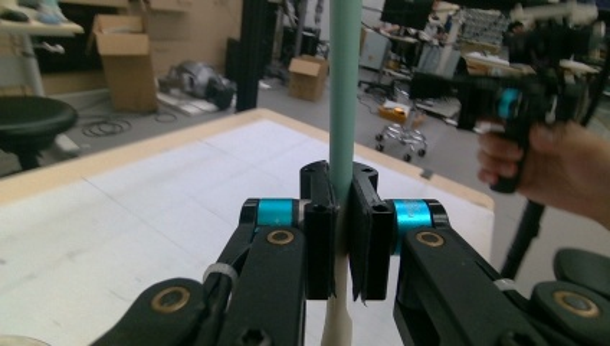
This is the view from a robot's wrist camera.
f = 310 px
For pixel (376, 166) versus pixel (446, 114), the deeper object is pixel (446, 114).
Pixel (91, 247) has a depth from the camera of 32 cm.
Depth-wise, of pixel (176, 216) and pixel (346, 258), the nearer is pixel (346, 258).
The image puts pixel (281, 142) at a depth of 63 cm.
